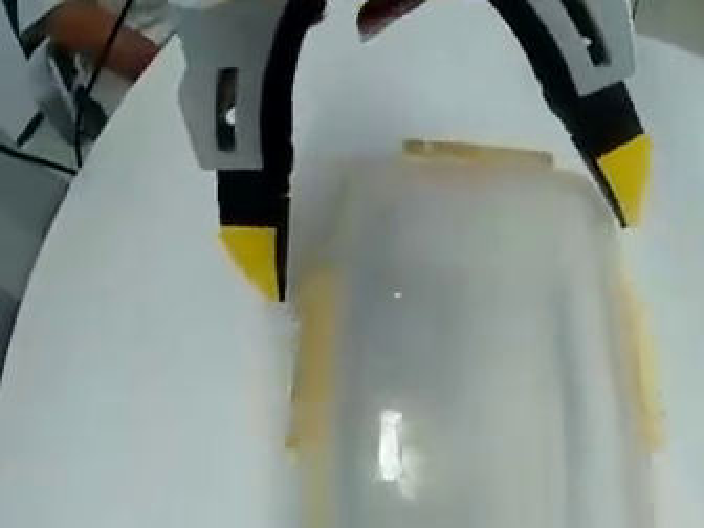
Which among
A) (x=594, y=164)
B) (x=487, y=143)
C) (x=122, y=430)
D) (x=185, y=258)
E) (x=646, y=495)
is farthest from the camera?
(x=487, y=143)

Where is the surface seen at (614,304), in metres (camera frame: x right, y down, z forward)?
(0.140, 0.018, 0.207)

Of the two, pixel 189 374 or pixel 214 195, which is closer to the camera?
pixel 189 374

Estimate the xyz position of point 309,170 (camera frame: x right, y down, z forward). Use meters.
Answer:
(-0.029, -0.059, 0.274)

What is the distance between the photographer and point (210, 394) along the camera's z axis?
20.4 cm

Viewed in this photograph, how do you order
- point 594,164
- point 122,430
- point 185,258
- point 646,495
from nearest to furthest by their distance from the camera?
point 594,164 < point 646,495 < point 122,430 < point 185,258

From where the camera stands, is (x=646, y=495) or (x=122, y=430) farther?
(x=122, y=430)

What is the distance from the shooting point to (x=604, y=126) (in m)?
0.120

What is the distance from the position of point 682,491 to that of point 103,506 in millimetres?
298

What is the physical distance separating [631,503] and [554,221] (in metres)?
0.164

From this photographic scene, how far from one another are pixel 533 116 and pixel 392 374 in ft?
0.711

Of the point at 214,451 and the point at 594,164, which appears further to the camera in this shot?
the point at 214,451

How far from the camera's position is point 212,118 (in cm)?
12.8

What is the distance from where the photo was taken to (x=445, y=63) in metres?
0.334

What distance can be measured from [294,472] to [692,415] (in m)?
0.205

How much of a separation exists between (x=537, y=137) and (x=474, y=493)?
9.24 inches

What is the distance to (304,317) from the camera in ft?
0.720

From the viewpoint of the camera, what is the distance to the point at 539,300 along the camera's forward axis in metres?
0.212

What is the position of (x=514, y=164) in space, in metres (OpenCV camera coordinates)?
(0.099, -0.067, 0.266)

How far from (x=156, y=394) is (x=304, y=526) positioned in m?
0.102

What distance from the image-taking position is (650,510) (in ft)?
0.482

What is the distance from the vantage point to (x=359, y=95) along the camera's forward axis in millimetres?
314

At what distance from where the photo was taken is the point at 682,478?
0.498 feet
